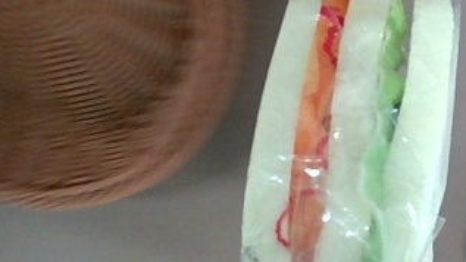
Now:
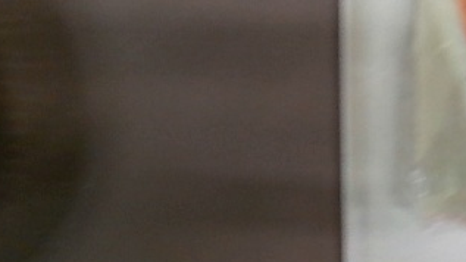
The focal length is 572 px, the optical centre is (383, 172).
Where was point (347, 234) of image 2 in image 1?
out of view
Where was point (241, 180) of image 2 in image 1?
hidden
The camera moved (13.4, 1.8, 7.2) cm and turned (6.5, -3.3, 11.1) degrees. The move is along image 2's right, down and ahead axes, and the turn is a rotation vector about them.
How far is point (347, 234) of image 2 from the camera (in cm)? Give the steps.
In image 1: out of view, so can't triangulate
Estimated depth ~ 35.0 cm
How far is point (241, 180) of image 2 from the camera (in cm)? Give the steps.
In image 1: hidden, so can't triangulate
Estimated depth ~ 34.2 cm
